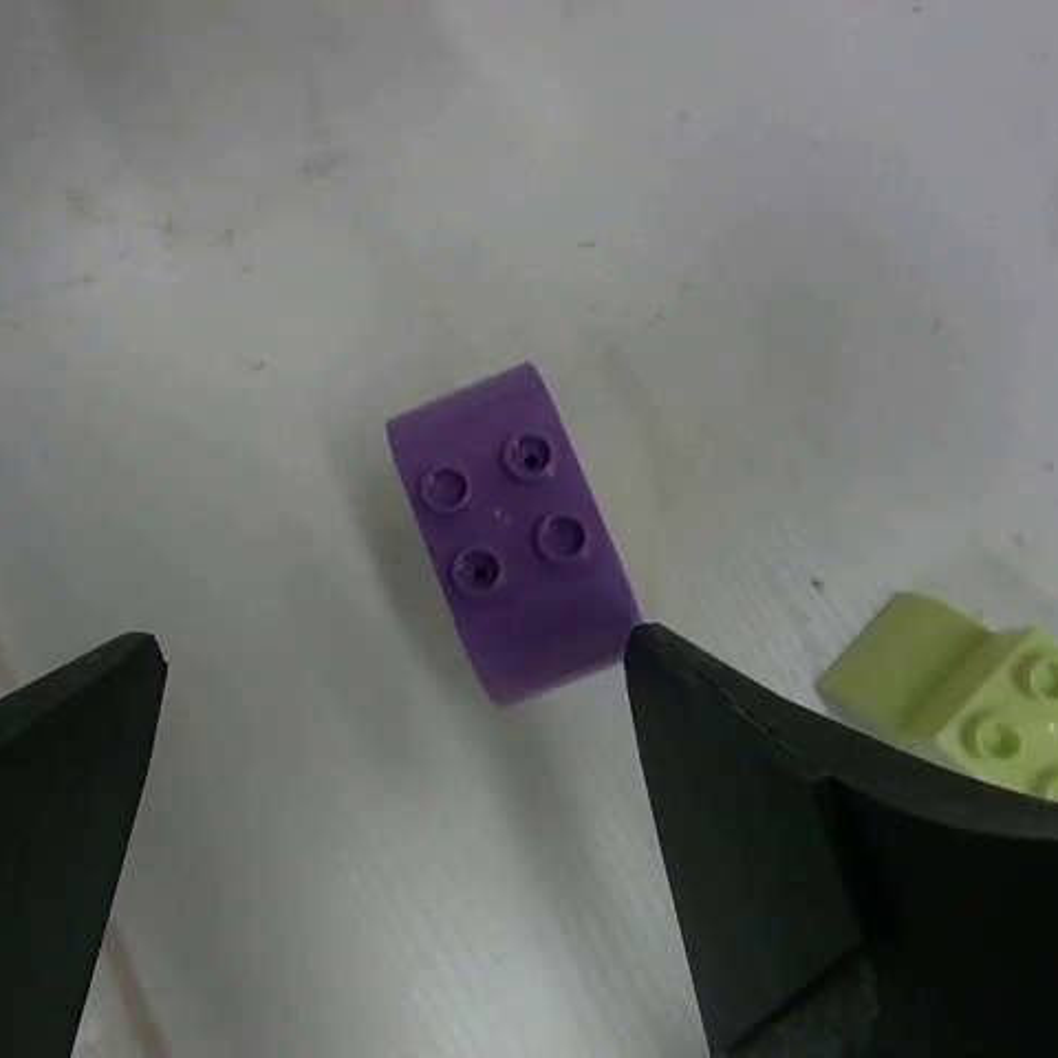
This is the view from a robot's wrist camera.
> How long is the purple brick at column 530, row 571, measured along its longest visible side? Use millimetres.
It comes to about 58 millimetres.
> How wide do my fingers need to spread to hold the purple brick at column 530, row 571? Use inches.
Probably around 1.2 inches.
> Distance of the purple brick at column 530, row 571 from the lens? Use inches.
Somewhere near 6.1 inches.
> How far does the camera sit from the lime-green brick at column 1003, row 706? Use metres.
It's 0.171 metres away.
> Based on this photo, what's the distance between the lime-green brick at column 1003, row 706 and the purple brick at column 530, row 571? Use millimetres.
Looks like 101 millimetres.
